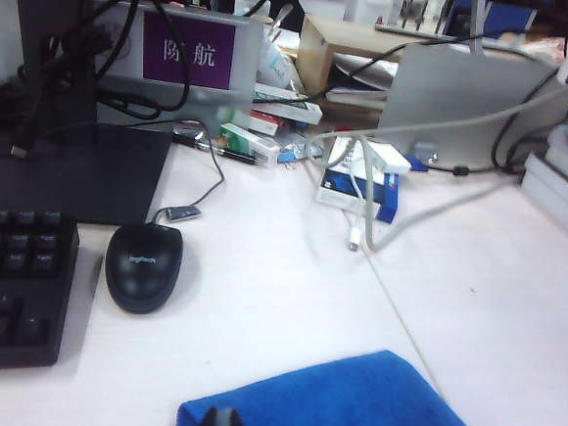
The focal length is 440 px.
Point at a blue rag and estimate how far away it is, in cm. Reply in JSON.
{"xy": [362, 411], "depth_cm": 30.0}
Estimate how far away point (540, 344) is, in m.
0.41
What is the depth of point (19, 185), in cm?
45.5
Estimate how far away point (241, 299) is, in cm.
39.2
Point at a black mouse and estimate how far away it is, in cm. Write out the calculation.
Position in the image: (143, 255)
Opposite edges: (106, 268), (179, 268)
Apparent size = 179 − 106 = 73 px
True size ≈ 5.9 cm
Depth = focal length × true size / apparent size = 440 × 5.9 / 73 = 35.6 cm
